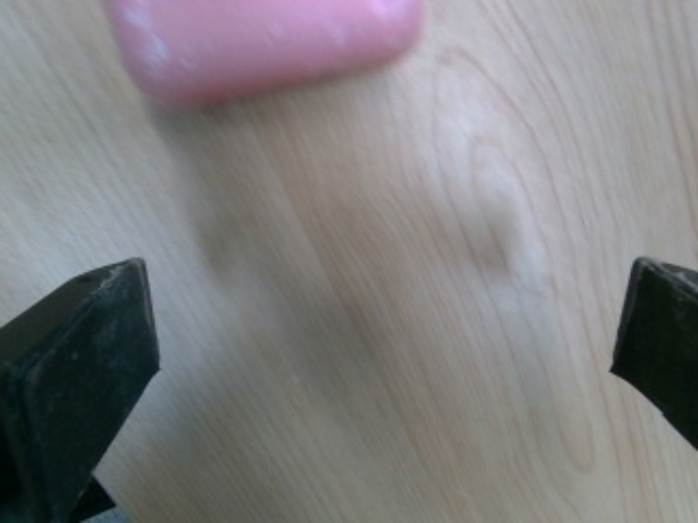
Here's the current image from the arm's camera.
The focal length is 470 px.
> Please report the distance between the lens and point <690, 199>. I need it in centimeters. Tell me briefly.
The z-distance from the camera to point <690, 199> is 12.0 centimeters.
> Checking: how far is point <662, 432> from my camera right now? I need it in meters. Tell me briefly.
The distance between the lens and point <662, 432> is 0.137 meters.
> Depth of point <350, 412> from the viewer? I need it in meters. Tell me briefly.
Point <350, 412> has a depth from the camera of 0.129 meters.
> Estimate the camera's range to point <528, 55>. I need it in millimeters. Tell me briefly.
Point <528, 55> sits 109 millimeters from the camera.
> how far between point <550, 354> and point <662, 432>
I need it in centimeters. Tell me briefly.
The estimated distance from point <662, 432> to point <550, 354> is 4.6 centimeters.
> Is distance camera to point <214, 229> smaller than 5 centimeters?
No
